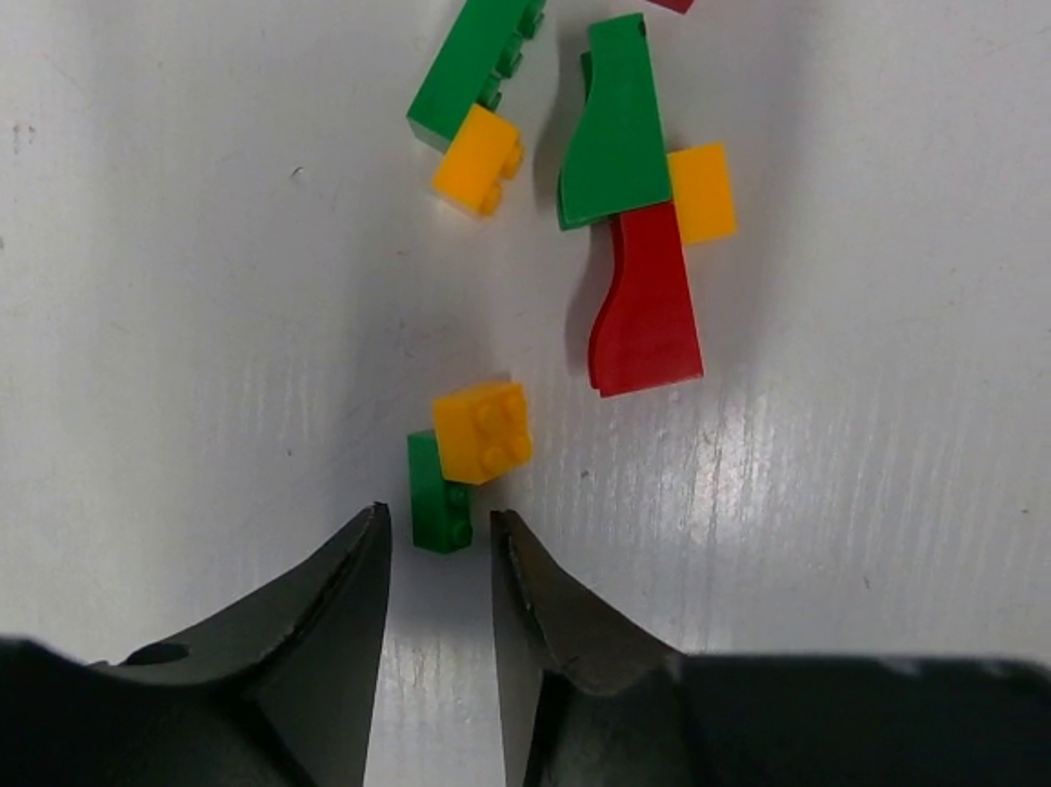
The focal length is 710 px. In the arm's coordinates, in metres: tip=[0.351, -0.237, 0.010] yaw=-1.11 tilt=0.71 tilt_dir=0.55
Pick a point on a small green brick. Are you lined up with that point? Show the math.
Small green brick: pixel (442, 527)
Spot straight below the gripper: (438, 525)
Offset right in the image ≈ 0.001 m
Offset up in the image ≈ 0.000 m
Image right, in the arm's axes = (cos(yaw), sin(yaw)) = (cos(-1.11), sin(-1.11)) = (0.445, -0.896)
Image up, in the arm's axes = (-sin(yaw), cos(yaw)) = (0.896, 0.445)
Move = offset right × image right + offset up × image up = 0.001 × (0.445, -0.896) + 0.000 × (0.896, 0.445) = (0.000, -0.001) m
Target = tip + move = (0.351, -0.237) + (0.000, -0.001) = (0.351, -0.238) m
Length of the move = √(0.000² + (-0.001)²) = 0.001 m
Lined up (within 0.02 m)? 0.001 < 0.02, so yes
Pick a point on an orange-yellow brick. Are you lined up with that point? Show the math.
Orange-yellow brick: pixel (479, 422)
Spot straight below the gripper: (438, 525)
Offset right in the image ≈ 0.008 m
Offset up in the image ≈ 0.024 m
Image right, in the arm's axes = (cos(yaw), sin(yaw)) = (cos(-1.11), sin(-1.11)) = (0.445, -0.896)
Image up, in the arm's axes = (-sin(yaw), cos(yaw)) = (0.896, 0.445)
Move = offset right × image right + offset up × image up = 0.008 × (0.445, -0.896) + 0.024 × (0.896, 0.445) = (0.025, 0.004) m
Target = tip + move = (0.351, -0.237) + (0.025, 0.004) = (0.376, -0.233) m
Length of the move = √(0.025² + 0.004²) = 0.025 m
Lined up (within 0.02 m)? 0.025 ≥ 0.02, so no
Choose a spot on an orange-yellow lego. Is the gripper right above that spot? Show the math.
Orange-yellow lego: pixel (700, 182)
Spot straight below the gripper: (438, 525)
Offset right in the image ≈ 0.048 m
Offset up in the image ≈ 0.067 m
Image right, in the arm's axes = (cos(yaw), sin(yaw)) = (cos(-1.11), sin(-1.11)) = (0.445, -0.896)
Image up, in the arm's axes = (-sin(yaw), cos(yaw)) = (0.896, 0.445)
Move = offset right × image right + offset up × image up = 0.048 × (0.445, -0.896) + 0.067 × (0.896, 0.445) = (0.081, -0.013) m
Target = tip + move = (0.351, -0.237) + (0.081, -0.013) = (0.432, -0.250) m
Length of the move = √(0.081² + (-0.013)²) = 0.082 m
Lined up (within 0.02 m)? 0.082 ≥ 0.02, so no
